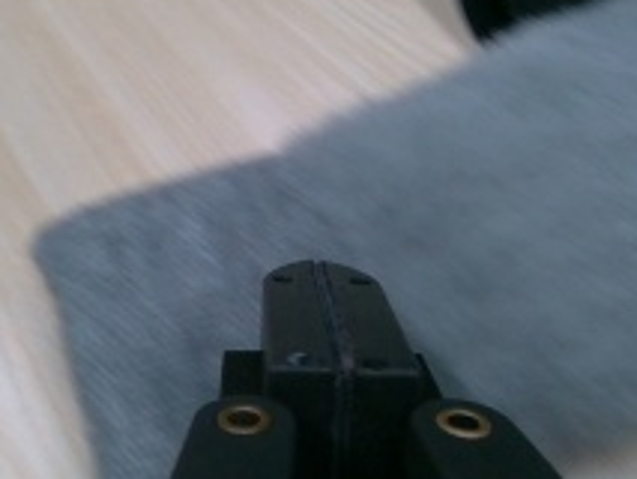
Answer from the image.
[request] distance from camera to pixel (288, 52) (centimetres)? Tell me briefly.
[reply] Seen from the camera, pixel (288, 52) lies at a depth of 20.0 centimetres.
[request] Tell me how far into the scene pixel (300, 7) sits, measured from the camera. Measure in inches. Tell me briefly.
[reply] Pixel (300, 7) sits 8.3 inches from the camera.
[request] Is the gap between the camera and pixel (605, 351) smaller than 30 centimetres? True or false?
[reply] true
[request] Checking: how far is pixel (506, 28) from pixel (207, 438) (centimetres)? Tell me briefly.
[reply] Going straight from pixel (506, 28) to pixel (207, 438) covers 16.1 centimetres.
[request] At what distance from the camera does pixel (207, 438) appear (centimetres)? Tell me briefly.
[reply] The range from the camera to pixel (207, 438) is 6.7 centimetres.
